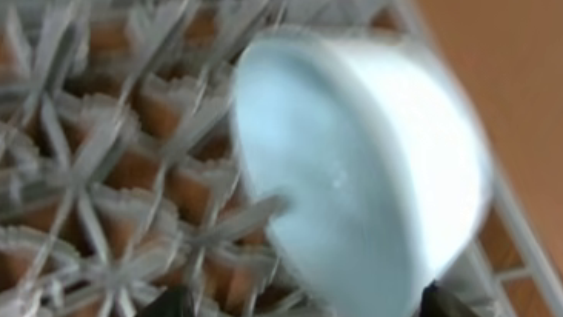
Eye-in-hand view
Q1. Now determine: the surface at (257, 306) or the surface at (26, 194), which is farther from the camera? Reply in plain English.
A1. The surface at (257, 306) is deeper.

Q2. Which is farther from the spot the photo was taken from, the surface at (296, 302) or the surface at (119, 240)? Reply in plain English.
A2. The surface at (296, 302) is farther.

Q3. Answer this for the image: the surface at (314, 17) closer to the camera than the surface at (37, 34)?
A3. no

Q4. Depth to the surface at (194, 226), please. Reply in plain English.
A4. 11.3 in, roughly.

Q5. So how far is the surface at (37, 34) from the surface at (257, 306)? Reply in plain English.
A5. They're about 7.5 in apart.

